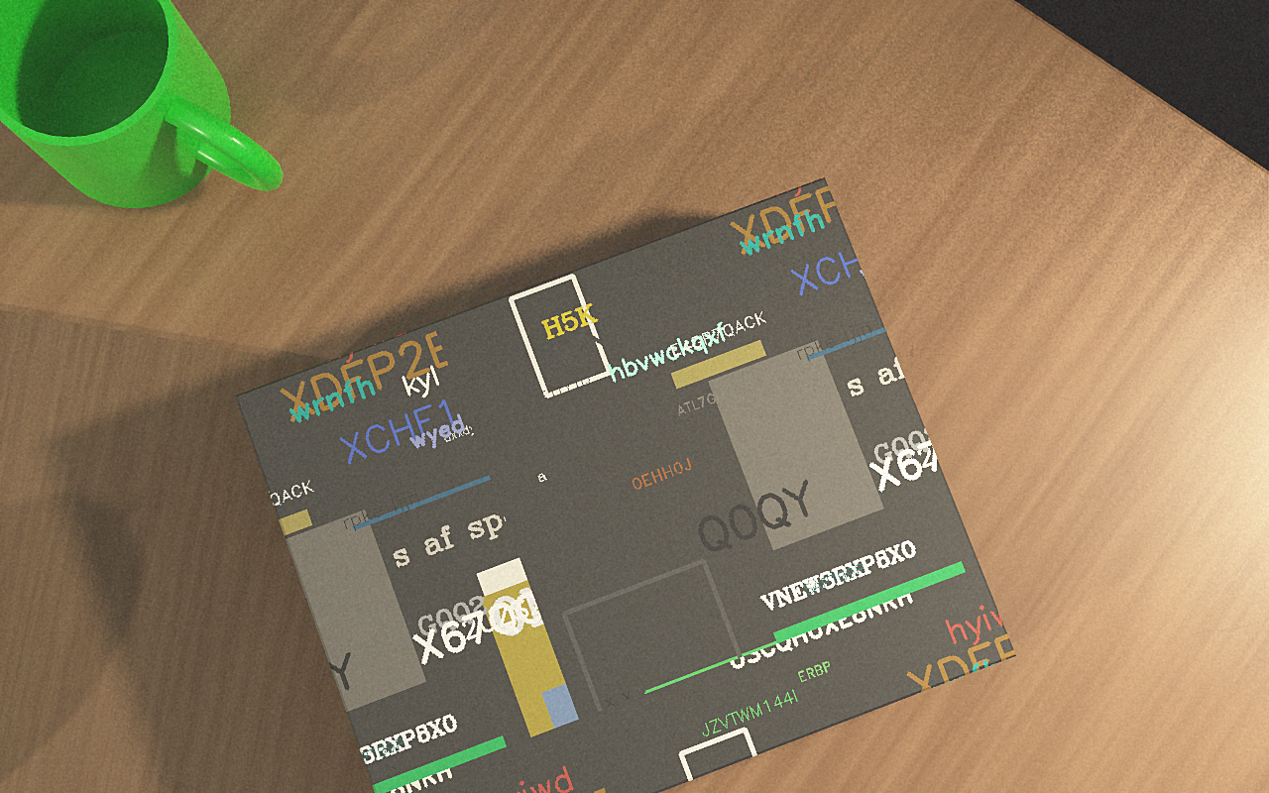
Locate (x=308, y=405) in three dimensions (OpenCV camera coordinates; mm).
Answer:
(-108, 3, 685)

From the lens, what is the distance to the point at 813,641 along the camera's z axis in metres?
0.673

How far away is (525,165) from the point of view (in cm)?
76.2

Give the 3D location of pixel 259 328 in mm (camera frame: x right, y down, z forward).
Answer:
(-136, -25, 753)

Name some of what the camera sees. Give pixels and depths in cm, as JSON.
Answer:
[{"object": "box", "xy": [627, 518], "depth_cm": 67.9}]

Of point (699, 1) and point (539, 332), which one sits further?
point (699, 1)

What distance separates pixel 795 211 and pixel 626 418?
9.0 centimetres

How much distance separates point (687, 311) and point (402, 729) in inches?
6.51

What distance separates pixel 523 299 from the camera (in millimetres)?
690

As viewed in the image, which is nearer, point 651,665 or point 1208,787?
point 651,665

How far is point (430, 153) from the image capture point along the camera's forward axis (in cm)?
76.2

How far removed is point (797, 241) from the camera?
0.692 m

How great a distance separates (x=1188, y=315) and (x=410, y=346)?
28.2cm

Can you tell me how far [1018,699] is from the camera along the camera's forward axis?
0.732m

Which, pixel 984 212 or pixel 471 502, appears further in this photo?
pixel 984 212

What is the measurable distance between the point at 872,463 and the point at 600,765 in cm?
13.2

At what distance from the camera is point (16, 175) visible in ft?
2.501

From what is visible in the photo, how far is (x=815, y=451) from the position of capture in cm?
68.2
